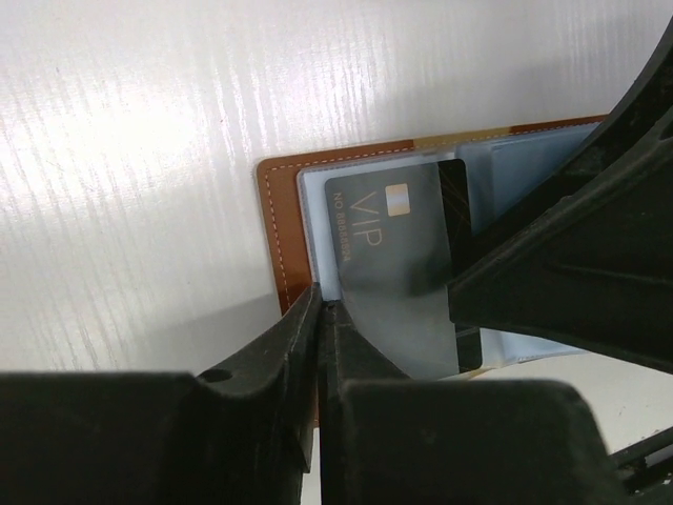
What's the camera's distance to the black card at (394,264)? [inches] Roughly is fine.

6 inches

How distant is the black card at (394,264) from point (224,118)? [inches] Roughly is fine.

3 inches

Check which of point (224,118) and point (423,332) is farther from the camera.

point (423,332)

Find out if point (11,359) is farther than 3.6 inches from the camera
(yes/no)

yes

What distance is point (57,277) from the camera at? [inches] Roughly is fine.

5 inches

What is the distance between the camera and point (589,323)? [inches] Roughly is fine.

5 inches

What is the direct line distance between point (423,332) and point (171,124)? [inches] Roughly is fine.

5 inches

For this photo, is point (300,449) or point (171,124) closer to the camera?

point (300,449)

